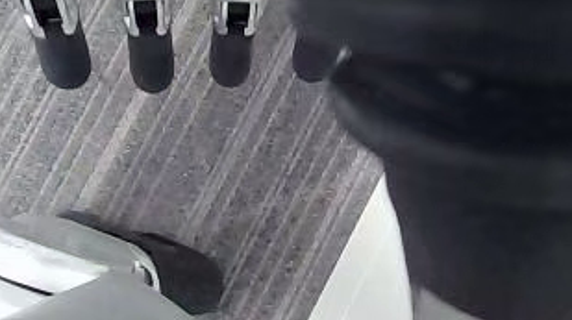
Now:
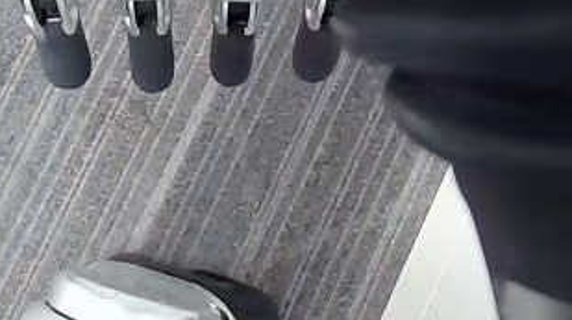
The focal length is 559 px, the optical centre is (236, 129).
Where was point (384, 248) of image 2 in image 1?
[332, 216]
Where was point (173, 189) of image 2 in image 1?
[124, 149]
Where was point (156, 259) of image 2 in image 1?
[103, 219]
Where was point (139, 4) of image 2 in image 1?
on the gripper
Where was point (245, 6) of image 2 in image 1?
on the gripper
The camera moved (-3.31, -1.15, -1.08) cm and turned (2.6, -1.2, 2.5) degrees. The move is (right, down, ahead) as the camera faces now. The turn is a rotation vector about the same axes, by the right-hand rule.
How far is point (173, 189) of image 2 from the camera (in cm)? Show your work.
Same point in image 1: (124, 149)
Lens distortion: small
Without the rotation = (124, 149) rotated by (-2.6, 1.2, -2.5) degrees = (137, 179)
Parallax in x = 137 - 173 = -36 px
Pixels from centre = 137 - 236 = -99 px
Depth = (focal length * move right - pixels from centre * move ahead) / parallax = (559 * (-3.31) - (-99) * (-1.08)) / (-36) = (-1850.29 - 106.92) / (-36) = -1957.21 / (-36) = 54.4 cm
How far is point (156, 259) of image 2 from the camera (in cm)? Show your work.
Same point in image 1: (103, 219)
Lens distortion: small
Without the rotation = (103, 219) rotated by (-2.6, 1.2, -2.5) degrees = (119, 250)
Parallax in x = 119 - 156 = -37 px
Pixels from centre = 119 - 236 = -117 px
Depth = (focal length * move right - pixels from centre * move ahead) / parallax = (559 * (-3.31) - (-117) * (-1.08)) / (-37) = (-1850.29 - 126.36) / (-37) = -1976.65 / (-37) = 53.4 cm
